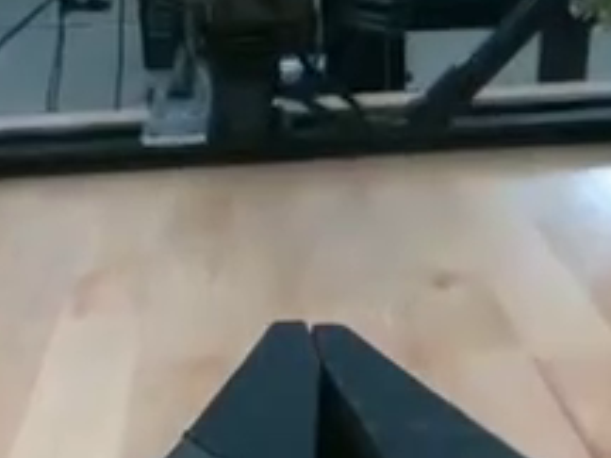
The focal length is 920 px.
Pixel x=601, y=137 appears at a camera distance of 72.6 cm.
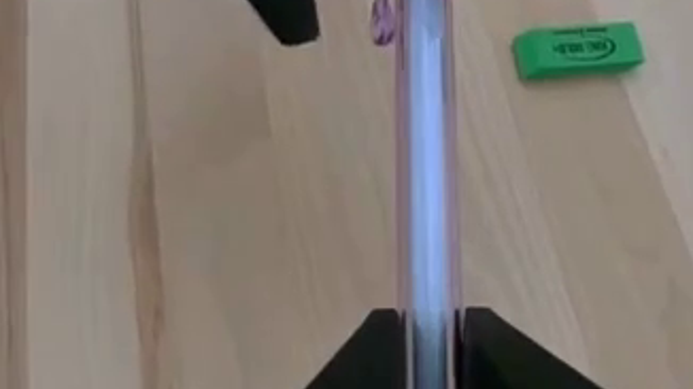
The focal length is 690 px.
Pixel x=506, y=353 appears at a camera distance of 8.6 cm.
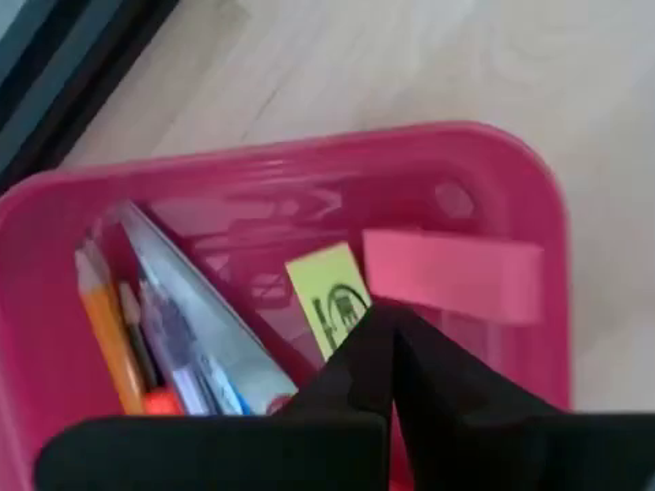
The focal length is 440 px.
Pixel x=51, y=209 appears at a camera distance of 11.7 cm.
